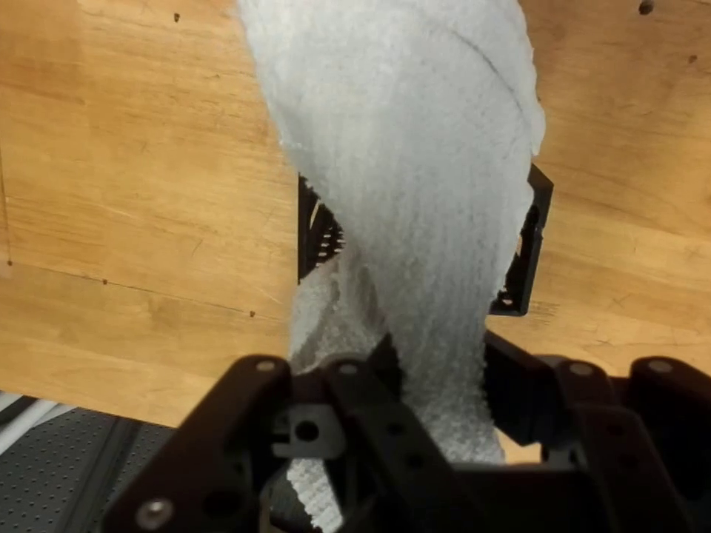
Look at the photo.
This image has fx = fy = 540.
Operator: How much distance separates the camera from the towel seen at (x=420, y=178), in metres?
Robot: About 0.135 metres.
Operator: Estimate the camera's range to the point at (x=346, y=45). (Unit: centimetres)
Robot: About 13.4 centimetres from the camera.
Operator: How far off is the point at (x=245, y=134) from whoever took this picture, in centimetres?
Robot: Roughly 41.6 centimetres.
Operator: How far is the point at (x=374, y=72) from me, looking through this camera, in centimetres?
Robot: It's 13.3 centimetres away.
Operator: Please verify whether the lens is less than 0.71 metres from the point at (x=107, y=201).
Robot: Yep
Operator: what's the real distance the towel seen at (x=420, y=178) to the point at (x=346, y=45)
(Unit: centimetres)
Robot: Somewhere around 3.7 centimetres.
